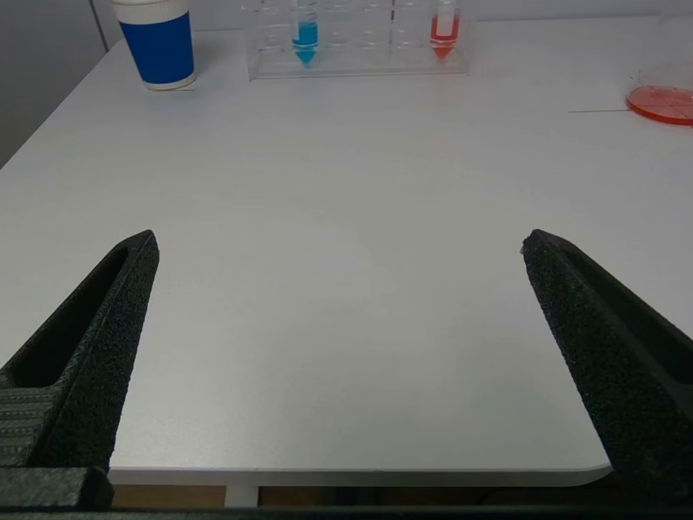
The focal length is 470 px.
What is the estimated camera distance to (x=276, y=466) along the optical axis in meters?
0.202

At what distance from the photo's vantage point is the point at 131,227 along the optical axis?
318mm

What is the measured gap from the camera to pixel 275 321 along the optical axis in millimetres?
260

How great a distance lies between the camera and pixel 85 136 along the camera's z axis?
16.32 inches

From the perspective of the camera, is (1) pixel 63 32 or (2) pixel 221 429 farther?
(1) pixel 63 32

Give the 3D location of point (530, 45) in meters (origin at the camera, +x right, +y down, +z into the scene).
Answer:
(0.218, -0.255, 0.571)

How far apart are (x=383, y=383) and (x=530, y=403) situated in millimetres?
69

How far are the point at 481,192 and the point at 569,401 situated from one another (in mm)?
169

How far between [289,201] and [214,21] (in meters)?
0.426

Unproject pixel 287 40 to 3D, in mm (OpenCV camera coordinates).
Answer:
(-65, -239, 500)

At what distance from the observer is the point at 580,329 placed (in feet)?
0.332

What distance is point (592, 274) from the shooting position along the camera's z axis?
4.11 inches

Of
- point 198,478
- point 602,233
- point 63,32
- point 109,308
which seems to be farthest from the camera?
point 63,32

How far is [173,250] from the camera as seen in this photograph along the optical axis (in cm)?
30.1

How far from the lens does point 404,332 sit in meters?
0.256

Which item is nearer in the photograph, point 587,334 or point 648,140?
point 587,334

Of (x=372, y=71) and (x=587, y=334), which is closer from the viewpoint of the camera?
(x=587, y=334)

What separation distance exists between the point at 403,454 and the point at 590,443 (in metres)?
0.083

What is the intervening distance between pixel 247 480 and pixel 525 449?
4.87 inches

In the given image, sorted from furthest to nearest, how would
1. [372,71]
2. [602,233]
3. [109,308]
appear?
[372,71]
[602,233]
[109,308]

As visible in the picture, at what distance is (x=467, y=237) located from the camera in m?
0.314

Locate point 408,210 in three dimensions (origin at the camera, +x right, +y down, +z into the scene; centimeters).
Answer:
(4.3, -3.5, 33.4)

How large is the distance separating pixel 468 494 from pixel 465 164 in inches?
9.74
